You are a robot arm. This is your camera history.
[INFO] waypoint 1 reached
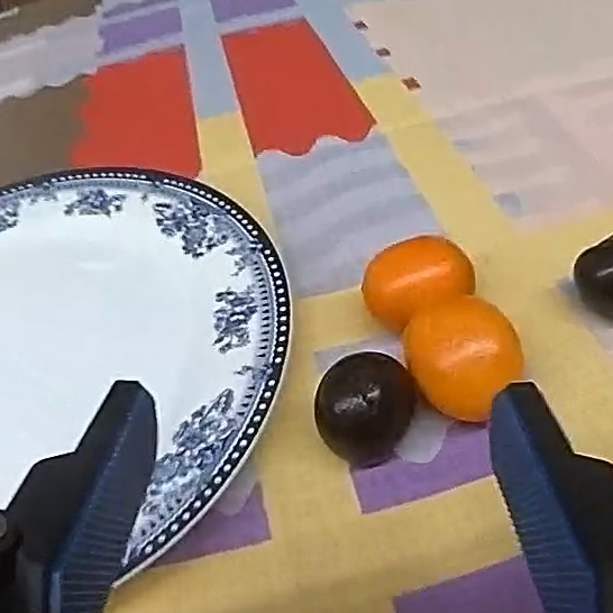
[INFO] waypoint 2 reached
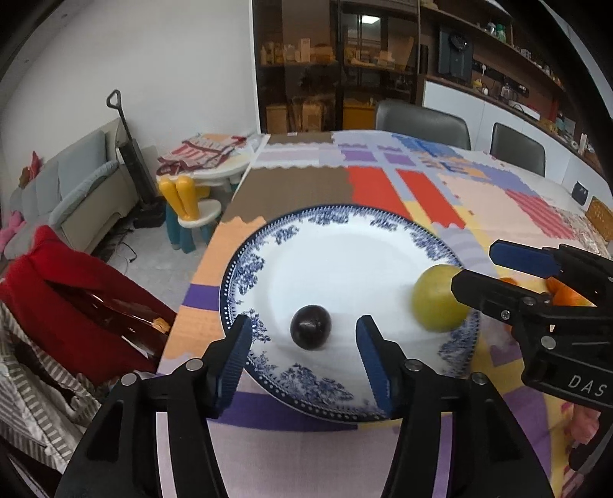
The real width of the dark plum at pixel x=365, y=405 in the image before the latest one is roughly 1.1 in.
